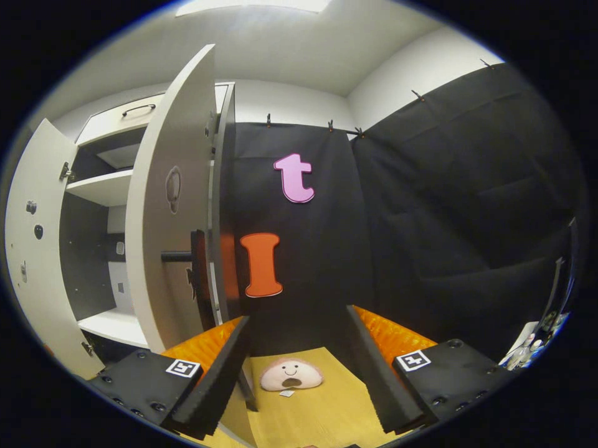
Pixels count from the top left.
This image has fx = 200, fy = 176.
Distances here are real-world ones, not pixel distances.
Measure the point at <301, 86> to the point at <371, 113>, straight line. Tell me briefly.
0.87 m
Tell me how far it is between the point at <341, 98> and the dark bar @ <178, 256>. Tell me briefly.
About 2.32 m.
